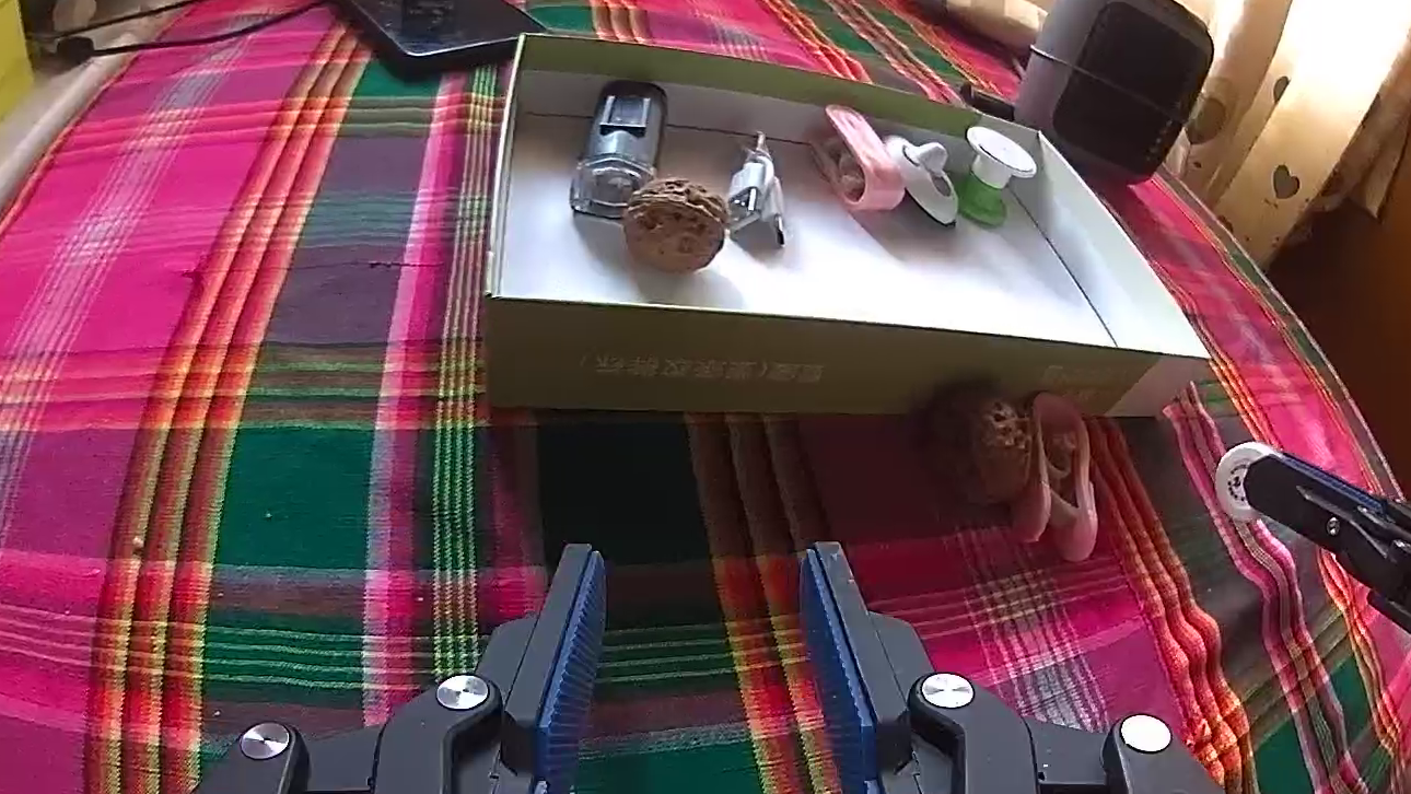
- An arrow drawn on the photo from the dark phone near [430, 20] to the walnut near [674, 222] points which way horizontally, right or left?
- right
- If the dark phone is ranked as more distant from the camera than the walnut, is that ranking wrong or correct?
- correct
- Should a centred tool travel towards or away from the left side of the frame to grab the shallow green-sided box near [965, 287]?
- away from
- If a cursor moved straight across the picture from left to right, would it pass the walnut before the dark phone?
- no
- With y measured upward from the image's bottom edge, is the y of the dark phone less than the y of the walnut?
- no
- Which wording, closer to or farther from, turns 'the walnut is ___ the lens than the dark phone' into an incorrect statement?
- farther from
